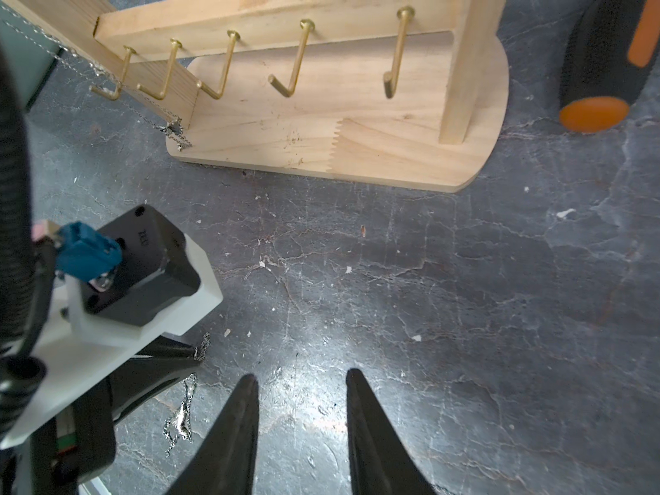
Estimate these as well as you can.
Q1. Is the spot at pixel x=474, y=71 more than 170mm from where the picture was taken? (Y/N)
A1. N

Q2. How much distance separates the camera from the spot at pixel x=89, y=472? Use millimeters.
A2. 105mm

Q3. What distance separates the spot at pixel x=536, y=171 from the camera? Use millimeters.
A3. 161mm

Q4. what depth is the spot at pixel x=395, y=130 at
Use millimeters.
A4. 174mm

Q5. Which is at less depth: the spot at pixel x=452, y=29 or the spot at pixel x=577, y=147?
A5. the spot at pixel x=452, y=29

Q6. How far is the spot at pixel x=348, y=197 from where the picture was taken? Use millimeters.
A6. 189mm

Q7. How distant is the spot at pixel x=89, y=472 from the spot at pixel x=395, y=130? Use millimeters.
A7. 218mm

